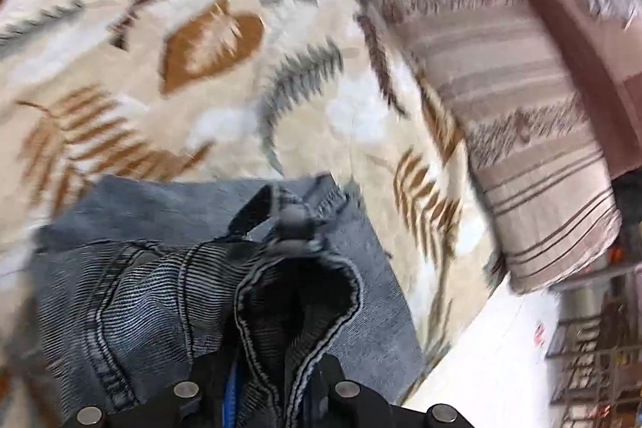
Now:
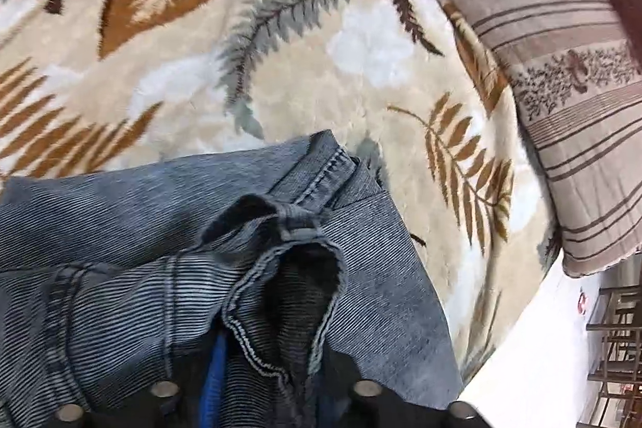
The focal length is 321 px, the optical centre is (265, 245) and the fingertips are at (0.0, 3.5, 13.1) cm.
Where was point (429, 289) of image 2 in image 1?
[397, 287]
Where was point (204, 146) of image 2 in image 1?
[249, 175]
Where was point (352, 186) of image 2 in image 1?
[345, 211]
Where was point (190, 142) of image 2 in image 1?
[239, 171]
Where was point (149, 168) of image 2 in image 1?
[213, 183]
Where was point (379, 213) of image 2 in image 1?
[362, 230]
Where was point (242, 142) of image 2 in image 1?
[272, 175]
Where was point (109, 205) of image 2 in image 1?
[193, 206]
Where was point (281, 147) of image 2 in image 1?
[298, 180]
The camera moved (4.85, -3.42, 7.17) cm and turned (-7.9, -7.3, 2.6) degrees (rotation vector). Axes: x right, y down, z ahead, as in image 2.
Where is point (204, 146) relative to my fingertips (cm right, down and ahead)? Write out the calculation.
Match in image 1: (249, 175)
Lens distortion: small
Without the rotation = (249, 175) rotated by (7.9, 7.3, -2.6) degrees = (286, 127)
Parallax in x = 286 - 204 = 82 px
Pixels from centre = 286 - 265 = 21 px
Depth = (focal length × move right - pixels from centre × move ahead) / parallax = (321 × 4.85 - 21 × 7.17) / 82 = (1556.85 - 150.57) / 82 = 1406.28 / 82 = 17.1 cm
Right of the camera ≈ -3.4 cm
Down from the camera ≈ -5.6 cm
Offset = (right, down, depth) - fingertips = (-3.4, -5.6, 17.1) - (0.0, 3.5, 13.1) = (-3.4, -9.1, 4.0) cm
Is that point where the fingertips would close? no
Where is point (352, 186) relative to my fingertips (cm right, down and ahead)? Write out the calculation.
Match in image 1: (345, 211)
Lens distortion: small
Without the rotation = (345, 211) rotated by (7.9, 7.3, -2.6) degrees = (390, 158)
Parallax in x = 390 - 352 = 38 px
Pixels from centre = 390 - 265 = 125 px
Depth = (focal length × move right - pixels from centre × move ahead) / parallax = (321 × 4.85 - 125 × 7.17) / 38 = (1556.85 - 896.25) / 38 = 660.6 / 38 = 17.4 cm
Right of the camera ≈ 4.9 cm
Down from the camera ≈ -3.3 cm
Offset = (right, down, depth) - fingertips = (4.9, -3.3, 17.4) - (0.0, 3.5, 13.1) = (4.9, -6.8, 4.3) cm
Is that point where the fingertips would close? no
